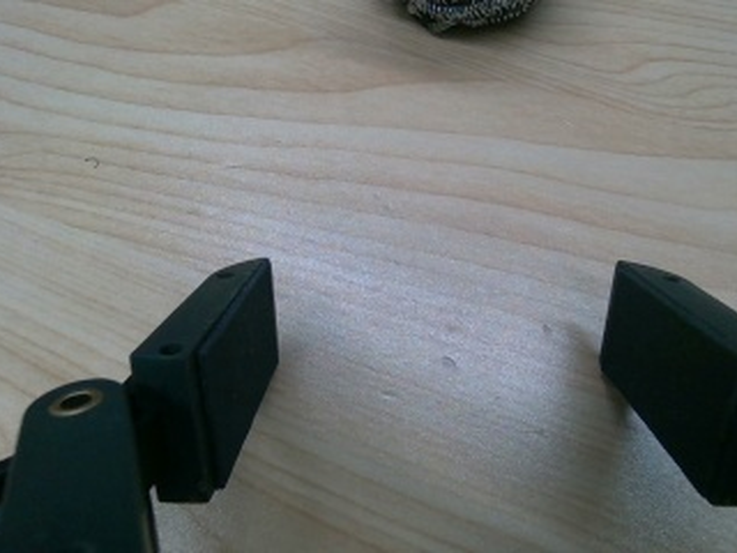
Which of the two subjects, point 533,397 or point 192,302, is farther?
point 533,397

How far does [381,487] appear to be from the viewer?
9.4 centimetres

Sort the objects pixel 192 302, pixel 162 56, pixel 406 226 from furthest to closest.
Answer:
pixel 162 56 → pixel 406 226 → pixel 192 302

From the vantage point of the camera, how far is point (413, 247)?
118mm

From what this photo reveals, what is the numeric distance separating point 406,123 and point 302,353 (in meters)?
0.069

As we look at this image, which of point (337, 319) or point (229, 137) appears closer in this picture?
point (337, 319)

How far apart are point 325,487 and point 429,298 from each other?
1.74 inches

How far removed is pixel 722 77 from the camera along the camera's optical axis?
140mm

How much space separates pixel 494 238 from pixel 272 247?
52mm

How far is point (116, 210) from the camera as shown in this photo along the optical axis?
0.128 metres

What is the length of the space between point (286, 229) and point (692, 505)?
0.334 ft

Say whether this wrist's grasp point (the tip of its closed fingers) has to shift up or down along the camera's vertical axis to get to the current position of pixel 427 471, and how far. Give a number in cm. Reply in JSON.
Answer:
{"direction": "down", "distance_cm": 3.1}

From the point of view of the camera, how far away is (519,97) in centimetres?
13.9

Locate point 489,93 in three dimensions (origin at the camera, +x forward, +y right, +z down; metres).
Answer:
(0.140, 0.034, -0.052)

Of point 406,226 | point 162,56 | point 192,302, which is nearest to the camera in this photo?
point 192,302

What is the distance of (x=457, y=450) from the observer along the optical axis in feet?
0.316

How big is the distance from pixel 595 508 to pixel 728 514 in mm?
23

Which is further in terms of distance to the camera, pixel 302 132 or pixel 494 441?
pixel 302 132

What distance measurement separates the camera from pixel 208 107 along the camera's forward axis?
0.142 m

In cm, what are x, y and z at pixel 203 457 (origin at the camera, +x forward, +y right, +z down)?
(6.6, -2.1, 2.3)

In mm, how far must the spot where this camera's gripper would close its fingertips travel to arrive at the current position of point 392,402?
24

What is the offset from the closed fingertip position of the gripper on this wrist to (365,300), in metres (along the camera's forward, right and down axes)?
(0.001, -0.017, -0.001)

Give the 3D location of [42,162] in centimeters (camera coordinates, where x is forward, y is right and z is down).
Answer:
(13.6, -8.5, -3.0)

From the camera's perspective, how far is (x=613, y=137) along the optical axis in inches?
5.14

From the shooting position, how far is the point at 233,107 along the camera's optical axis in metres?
0.142

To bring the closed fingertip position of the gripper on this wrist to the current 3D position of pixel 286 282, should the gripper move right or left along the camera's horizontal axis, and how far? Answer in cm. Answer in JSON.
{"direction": "left", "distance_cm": 3.4}

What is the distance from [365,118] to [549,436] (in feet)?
0.305
